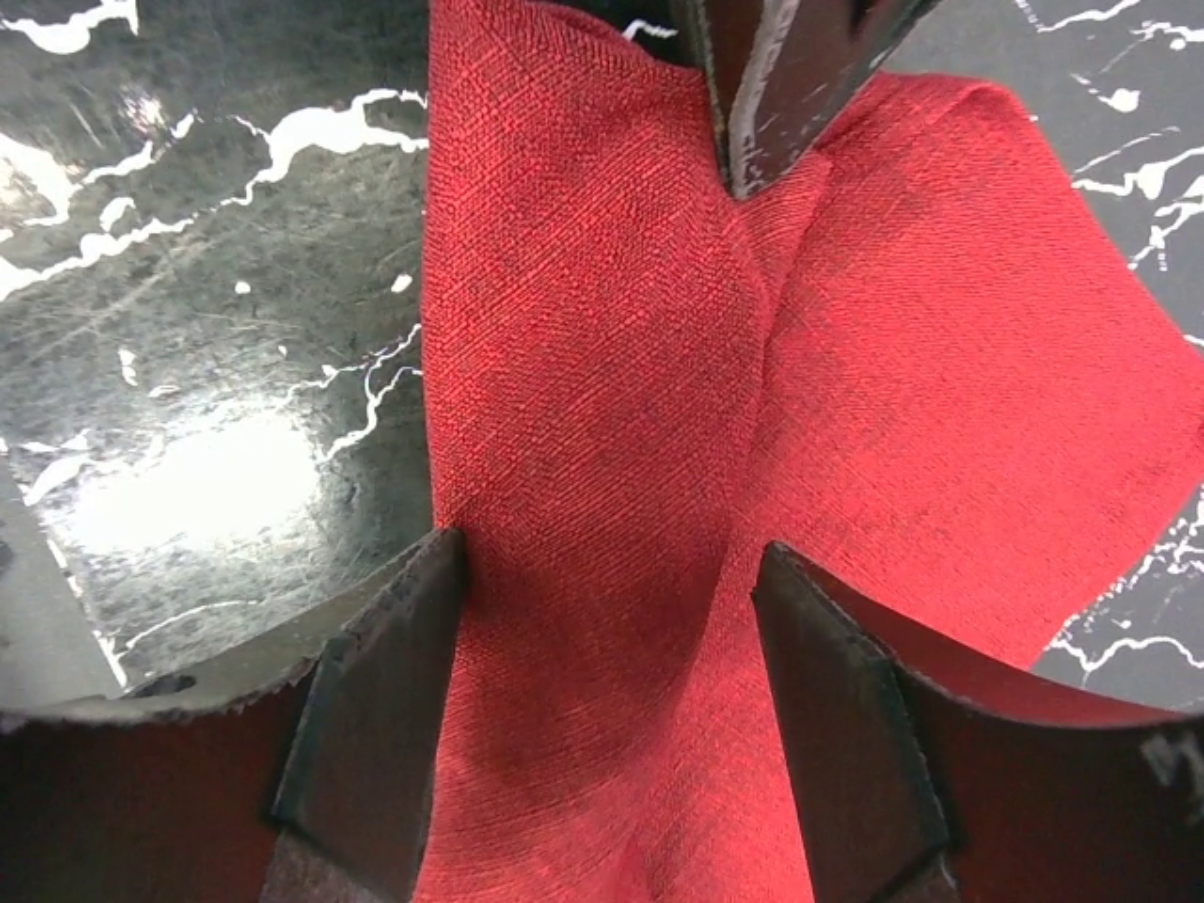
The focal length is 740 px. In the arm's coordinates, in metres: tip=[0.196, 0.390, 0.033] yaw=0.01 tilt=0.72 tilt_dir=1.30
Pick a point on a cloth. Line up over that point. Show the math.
Cloth: pixel (896, 365)
Going straight down, the gripper lands at: (600, 555)
Error right in the image: about 0.076 m
Error up in the image: about 0.036 m
Image right, in the arm's axes = (cos(yaw), sin(yaw)) = (cos(0.01), sin(0.01)) = (1.000, 0.010)
Image up, in the arm's axes = (-sin(yaw), cos(yaw)) = (-0.010, 1.000)
Move = error right * image right + error up * image up = 0.076 * (1.000, 0.010) + 0.036 * (-0.010, 1.000) = (0.076, 0.037) m
Target = tip + move = (0.196, 0.390) + (0.076, 0.037) = (0.272, 0.427) m
Length of the move = sqrt(0.076^2 + 0.037^2) = 0.085 m
Lined up before the move (within 0.02 m)? 0.085 >= 0.02, so no
